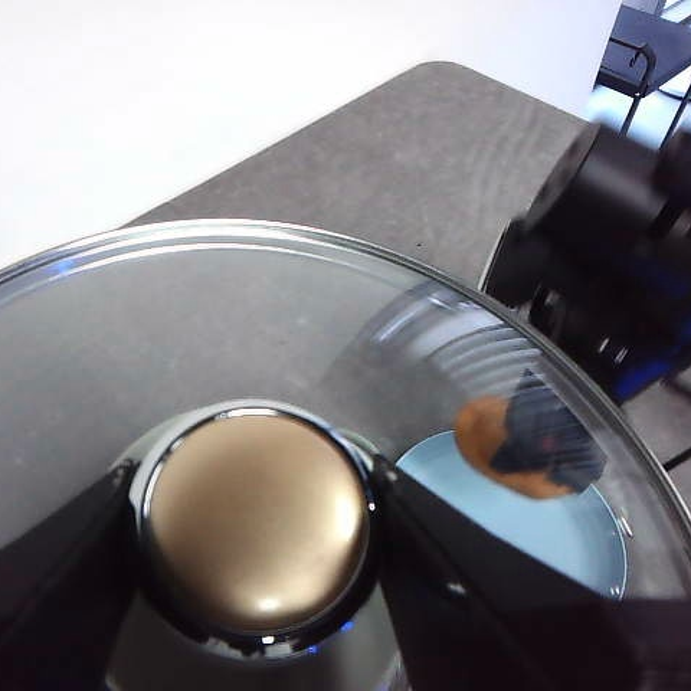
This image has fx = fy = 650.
The horizontal direction the lid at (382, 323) must move in the image to reach the round knob is left.
Sliding the round knob over to the lid would move it in the image in this vertical direction: up.
Pushing the lid to the round knob moves it, in depth from the camera, closer
